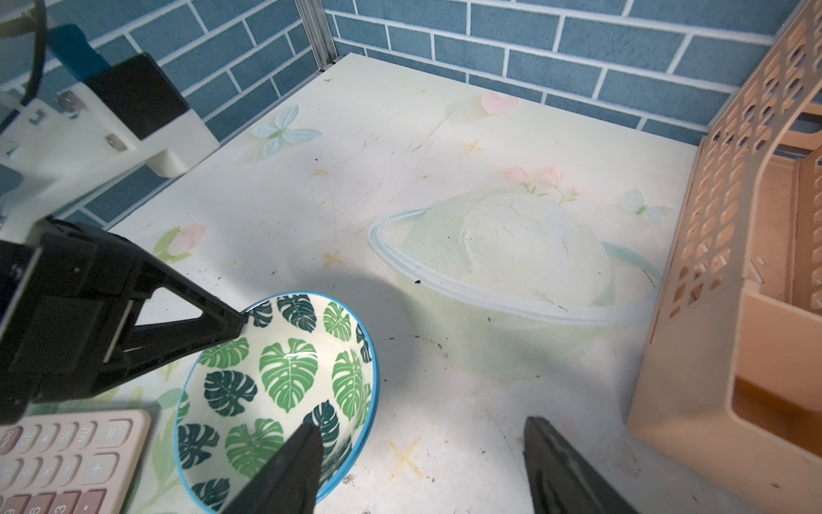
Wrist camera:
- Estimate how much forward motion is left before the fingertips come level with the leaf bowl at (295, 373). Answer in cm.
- Around 10.1 cm forward.
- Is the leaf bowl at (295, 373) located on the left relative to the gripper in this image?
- yes
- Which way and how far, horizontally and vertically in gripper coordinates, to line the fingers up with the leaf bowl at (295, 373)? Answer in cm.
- Move the gripper 9.3 cm left and 8.1 cm down.
